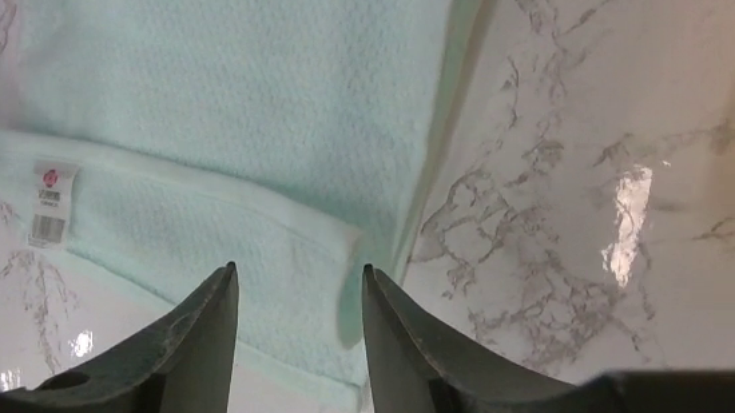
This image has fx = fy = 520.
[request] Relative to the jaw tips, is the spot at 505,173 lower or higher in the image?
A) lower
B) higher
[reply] B
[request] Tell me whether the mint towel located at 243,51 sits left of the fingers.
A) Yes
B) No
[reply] A
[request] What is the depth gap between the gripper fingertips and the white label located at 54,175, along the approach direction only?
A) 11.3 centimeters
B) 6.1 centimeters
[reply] A
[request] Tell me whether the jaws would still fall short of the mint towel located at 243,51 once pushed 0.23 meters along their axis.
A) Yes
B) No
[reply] B
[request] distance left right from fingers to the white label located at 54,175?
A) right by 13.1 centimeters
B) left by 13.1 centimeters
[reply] B
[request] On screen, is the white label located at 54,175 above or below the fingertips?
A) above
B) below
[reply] A
